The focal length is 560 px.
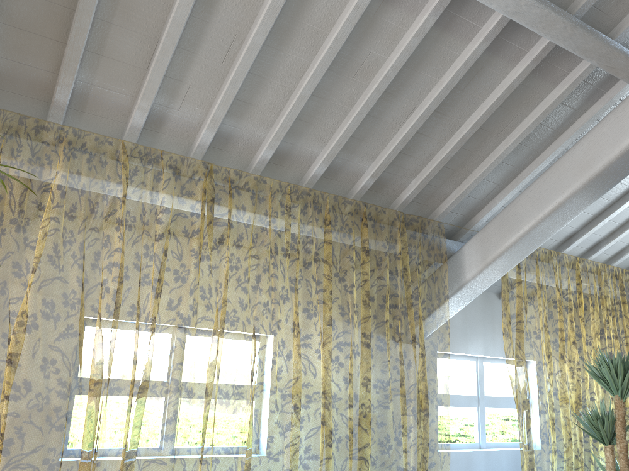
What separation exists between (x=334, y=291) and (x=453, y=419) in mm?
4127

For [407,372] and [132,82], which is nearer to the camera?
[132,82]

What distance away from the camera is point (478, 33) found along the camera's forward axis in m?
3.39

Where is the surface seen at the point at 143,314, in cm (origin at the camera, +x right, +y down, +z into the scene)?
(-268, 123, 873)

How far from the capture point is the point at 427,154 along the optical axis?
4.15 m

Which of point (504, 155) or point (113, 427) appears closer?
point (504, 155)

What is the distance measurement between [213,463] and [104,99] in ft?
20.6

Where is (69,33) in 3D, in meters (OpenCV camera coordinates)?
(-1.25, -1.03, 2.85)

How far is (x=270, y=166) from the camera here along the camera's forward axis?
3.93 meters

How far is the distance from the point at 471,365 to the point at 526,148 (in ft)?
8.46

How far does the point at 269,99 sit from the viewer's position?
3.47 metres

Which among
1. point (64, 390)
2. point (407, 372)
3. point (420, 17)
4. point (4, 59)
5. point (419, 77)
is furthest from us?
point (407, 372)

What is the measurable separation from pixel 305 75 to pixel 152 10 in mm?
939

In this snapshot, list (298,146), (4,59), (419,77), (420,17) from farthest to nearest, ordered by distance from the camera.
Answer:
(298,146) > (419,77) > (420,17) > (4,59)

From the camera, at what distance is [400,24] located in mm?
3243

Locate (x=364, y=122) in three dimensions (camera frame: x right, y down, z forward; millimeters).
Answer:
(341, -763, 3782)

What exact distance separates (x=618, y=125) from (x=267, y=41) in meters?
2.36

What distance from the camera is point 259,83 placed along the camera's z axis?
3.37 meters

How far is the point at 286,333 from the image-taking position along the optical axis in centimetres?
906

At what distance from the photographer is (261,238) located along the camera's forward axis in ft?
31.2

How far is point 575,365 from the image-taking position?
1502 centimetres

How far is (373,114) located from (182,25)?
1388mm

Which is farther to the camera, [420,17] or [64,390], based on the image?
[64,390]
